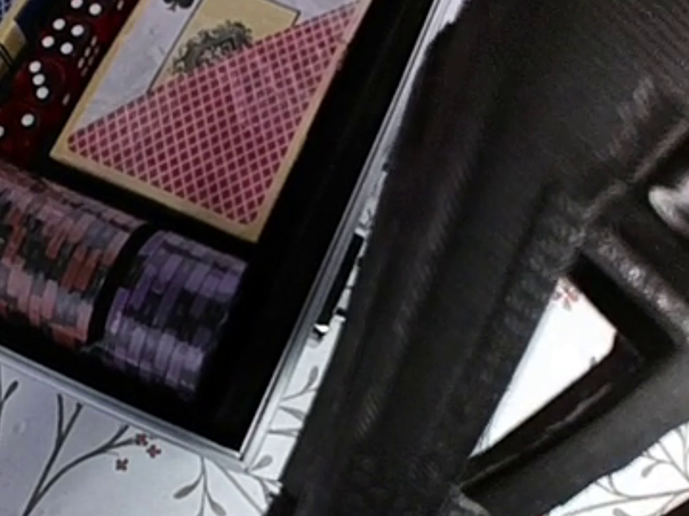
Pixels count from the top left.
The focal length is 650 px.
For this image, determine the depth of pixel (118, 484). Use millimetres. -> About 177mm.
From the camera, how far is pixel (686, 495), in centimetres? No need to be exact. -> It's 21cm away.
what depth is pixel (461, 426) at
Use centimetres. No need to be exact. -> The camera is 4cm from pixel (461, 426).
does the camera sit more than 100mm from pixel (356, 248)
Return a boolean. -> True
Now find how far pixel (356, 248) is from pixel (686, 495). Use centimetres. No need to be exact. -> Straight line: 16cm.
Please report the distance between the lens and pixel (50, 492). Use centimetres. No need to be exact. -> That's 17cm.
